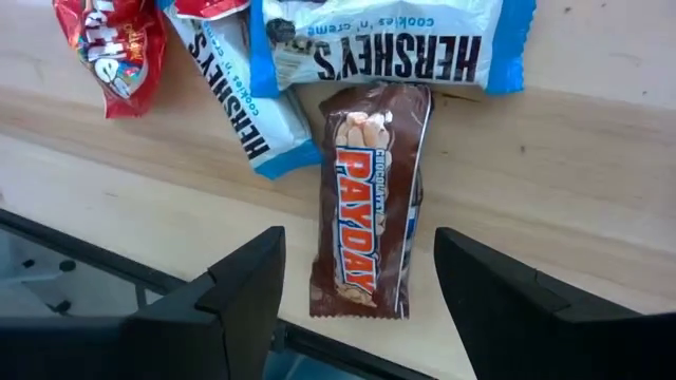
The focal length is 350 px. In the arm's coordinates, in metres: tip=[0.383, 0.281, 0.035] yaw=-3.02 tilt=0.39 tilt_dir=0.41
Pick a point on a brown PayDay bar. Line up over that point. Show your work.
Brown PayDay bar: at (370, 212)
Going straight down, the gripper lands at: (378, 227)
Error right in the image: about -0.003 m
Error up in the image: about 0.005 m
Image right, in the arm's axes = (cos(yaw), sin(yaw)) = (cos(-3.02), sin(-3.02)) = (-0.993, -0.121)
Image up, in the arm's axes = (-sin(yaw), cos(yaw)) = (0.121, -0.993)
Move = error right * image right + error up * image up = -0.003 * (-0.993, -0.121) + 0.005 * (0.121, -0.993) = (0.004, -0.005) m
New position = tip + move = (0.383, 0.281) + (0.004, -0.005) = (0.387, 0.276) m
Length of the move = sqrt(0.004^2 + (-0.005)^2) = 0.006 m
Lined up before moving (within 0.02 m)? 0.006 < 0.02, so yes
